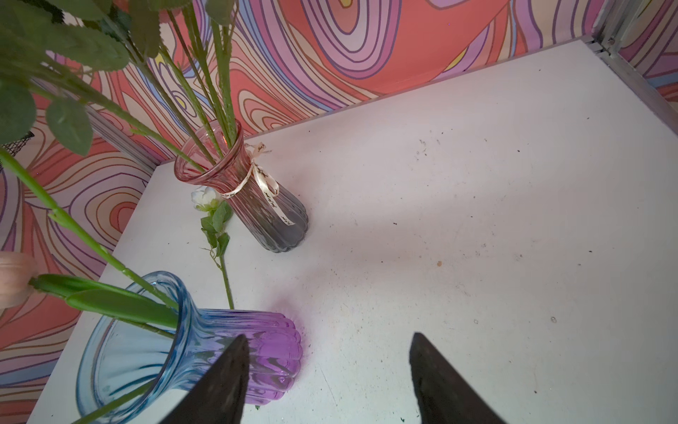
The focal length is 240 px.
What move in the plane normal to the approach direction makes the tool tip face the tall stem seen at (64, 219) head-on (cm)?

16.4 to the left / 1.5 up

Q: how far are the fingertips from the cream ribbon seen at (265, 180) (cm)? Leave out the unit.

26.0

Give the sideways, vertical and forward/back distances from the fingertips to the vase seen at (130, 357). Measure in cm.

16.6 to the left / 11.0 down / 7.0 forward

Ignoring left-right and up-down, how far ahead of the fingers along the approach axis is the tall stem seen at (64, 219) (cm)? Leave out the unit.

7.3

